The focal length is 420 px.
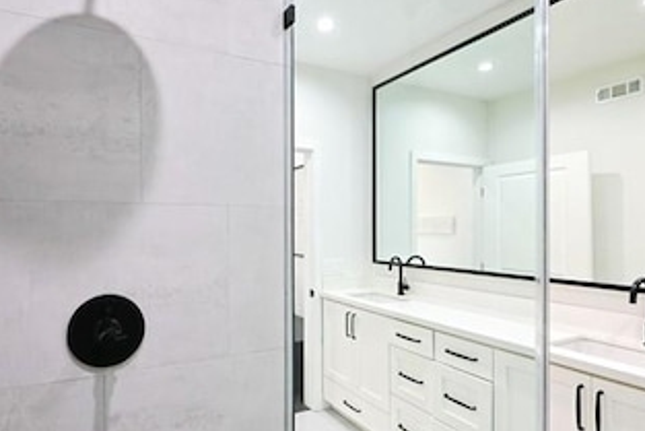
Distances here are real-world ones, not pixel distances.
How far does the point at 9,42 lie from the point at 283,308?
0.95 m

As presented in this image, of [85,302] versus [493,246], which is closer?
[85,302]

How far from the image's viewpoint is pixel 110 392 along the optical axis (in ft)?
2.95

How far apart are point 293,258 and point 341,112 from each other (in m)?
0.95

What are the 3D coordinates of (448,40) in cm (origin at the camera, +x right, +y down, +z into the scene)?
(39, -60, 160)

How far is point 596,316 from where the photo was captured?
2188mm

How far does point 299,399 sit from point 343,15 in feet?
4.92

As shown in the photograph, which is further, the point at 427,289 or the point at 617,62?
the point at 617,62

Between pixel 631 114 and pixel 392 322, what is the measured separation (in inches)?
56.6

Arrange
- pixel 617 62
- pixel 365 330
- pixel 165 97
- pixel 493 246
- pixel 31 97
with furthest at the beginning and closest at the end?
pixel 617 62 → pixel 365 330 → pixel 493 246 → pixel 165 97 → pixel 31 97

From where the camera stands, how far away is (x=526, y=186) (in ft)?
3.76

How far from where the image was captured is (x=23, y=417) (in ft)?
2.62

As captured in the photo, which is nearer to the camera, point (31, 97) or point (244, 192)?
point (31, 97)

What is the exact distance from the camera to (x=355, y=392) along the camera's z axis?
1.85m

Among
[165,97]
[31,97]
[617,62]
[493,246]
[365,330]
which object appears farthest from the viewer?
[617,62]

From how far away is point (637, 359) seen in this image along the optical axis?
2009 millimetres

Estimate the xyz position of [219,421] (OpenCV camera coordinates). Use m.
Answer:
(-0.29, 0.55, 1.06)

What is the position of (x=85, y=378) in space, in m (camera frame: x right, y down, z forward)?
(-0.56, 0.38, 0.87)

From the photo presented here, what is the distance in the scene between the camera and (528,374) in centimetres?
116

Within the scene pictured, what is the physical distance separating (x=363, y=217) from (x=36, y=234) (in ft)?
4.62

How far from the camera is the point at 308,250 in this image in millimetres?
1874

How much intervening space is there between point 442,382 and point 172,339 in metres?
0.99

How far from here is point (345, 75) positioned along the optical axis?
1.93 m
